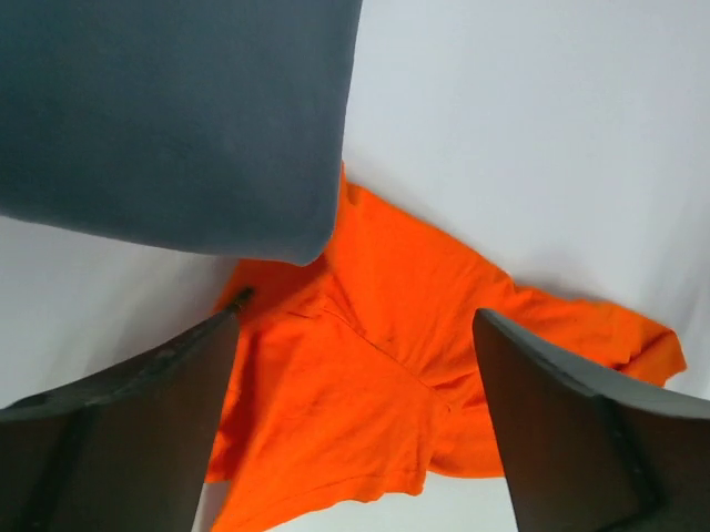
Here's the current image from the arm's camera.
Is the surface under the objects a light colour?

Yes, it is whitish.

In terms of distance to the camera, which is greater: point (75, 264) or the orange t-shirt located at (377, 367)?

orange t-shirt located at (377, 367)

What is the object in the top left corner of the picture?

It is a smooth, dark grey object with a rounded corner.

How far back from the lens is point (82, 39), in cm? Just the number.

11.1

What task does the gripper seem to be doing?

Handling a piece of clothing, perhaps to pick up or fold it.

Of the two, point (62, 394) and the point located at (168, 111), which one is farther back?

point located at (168, 111)

